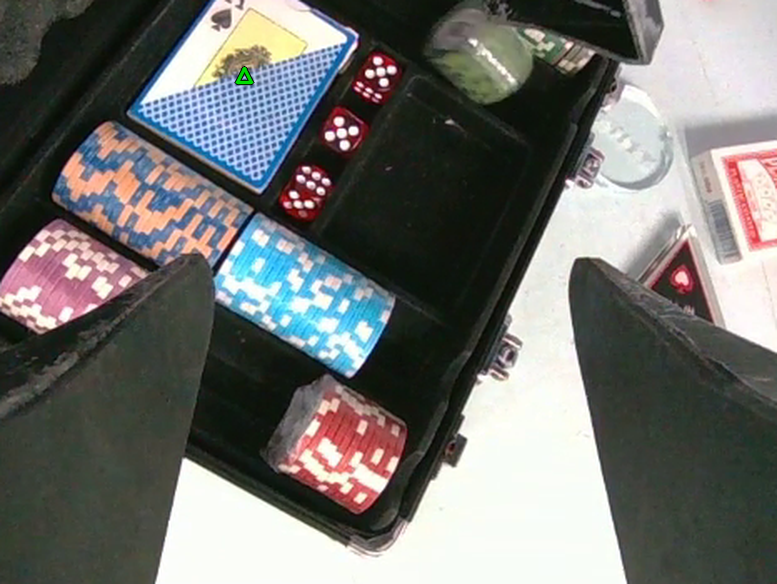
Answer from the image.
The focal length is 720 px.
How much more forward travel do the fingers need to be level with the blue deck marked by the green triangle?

approx. 0.159 meters

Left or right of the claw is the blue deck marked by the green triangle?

left

